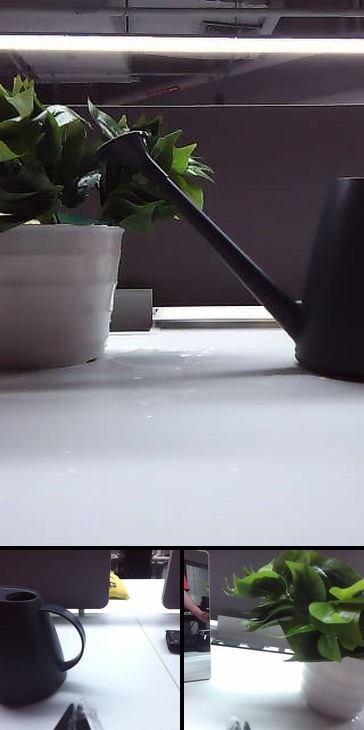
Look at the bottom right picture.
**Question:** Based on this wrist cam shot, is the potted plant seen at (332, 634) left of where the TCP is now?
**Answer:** no

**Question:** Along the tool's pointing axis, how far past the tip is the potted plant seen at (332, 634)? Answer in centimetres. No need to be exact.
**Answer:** 13

